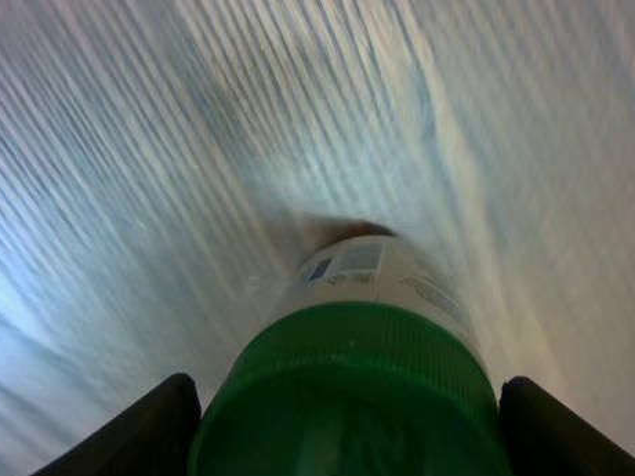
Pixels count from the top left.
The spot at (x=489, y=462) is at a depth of 7.6 centimetres.
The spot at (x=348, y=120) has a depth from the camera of 16.0 centimetres.
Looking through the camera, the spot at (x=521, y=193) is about 17.6 centimetres away.
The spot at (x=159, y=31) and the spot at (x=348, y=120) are 6.7 centimetres apart.
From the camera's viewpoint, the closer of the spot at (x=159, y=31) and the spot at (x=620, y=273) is the spot at (x=159, y=31).
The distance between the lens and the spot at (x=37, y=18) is 14.1 centimetres.
